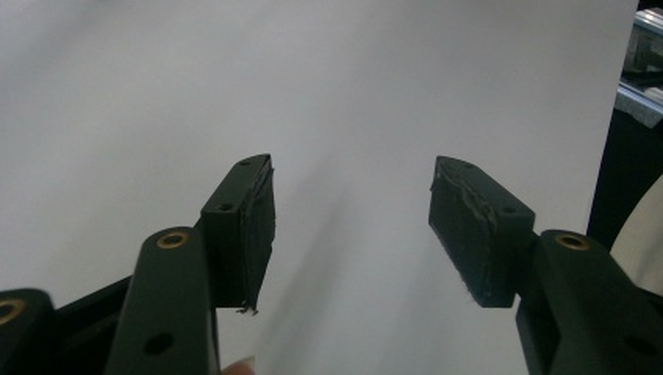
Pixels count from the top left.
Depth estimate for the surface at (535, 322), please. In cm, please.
Depth: 7.0 cm.
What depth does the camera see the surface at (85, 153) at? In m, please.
That's 0.167 m.
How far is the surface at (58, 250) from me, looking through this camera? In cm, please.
Somewhere near 14.9 cm.
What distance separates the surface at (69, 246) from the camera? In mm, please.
Depth: 150 mm.
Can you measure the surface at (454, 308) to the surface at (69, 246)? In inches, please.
Approximately 7.0 in.
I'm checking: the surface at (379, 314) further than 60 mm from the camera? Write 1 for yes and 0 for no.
1
